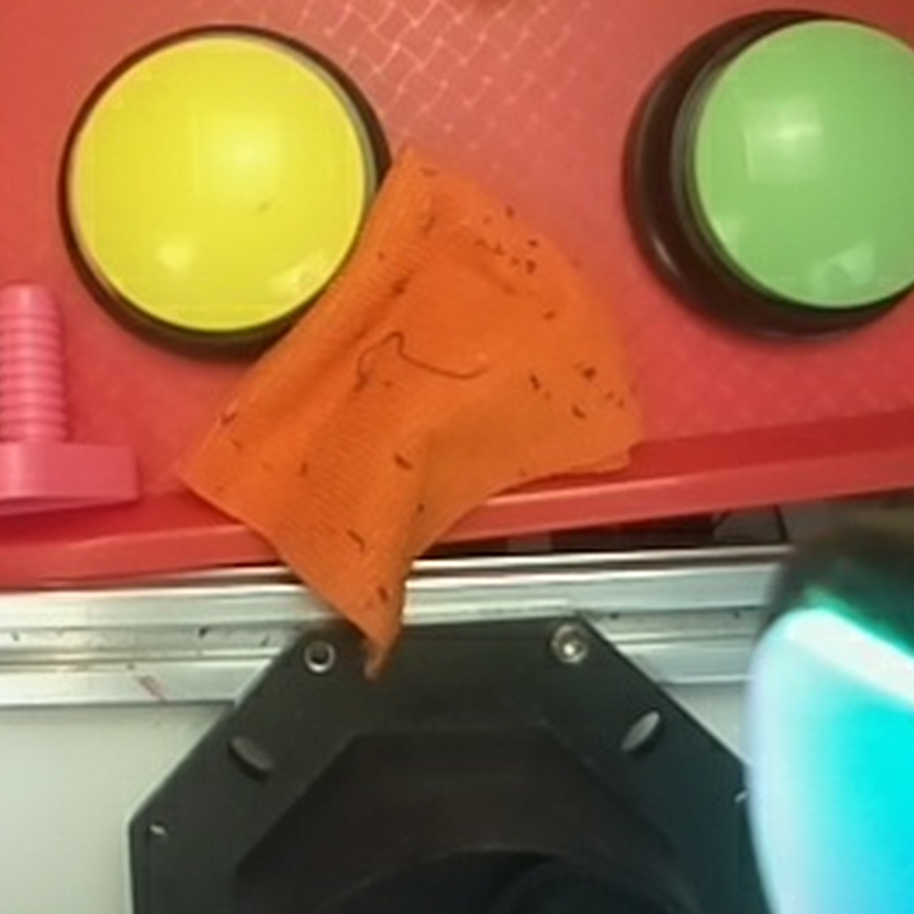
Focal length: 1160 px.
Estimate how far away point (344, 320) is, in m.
0.288
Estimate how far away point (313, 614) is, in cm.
28.7
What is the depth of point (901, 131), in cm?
28.0
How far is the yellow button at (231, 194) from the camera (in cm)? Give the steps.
True size ≈ 7.5 cm
Endpoints: (78, 118), (347, 252)
Size in the image = √((347 - 78)² + (252 - 118)²) = 301 px
Distance from the camera = focal length × true size / size in the image = 1160 × 7.5 / 301 = 28.9 cm
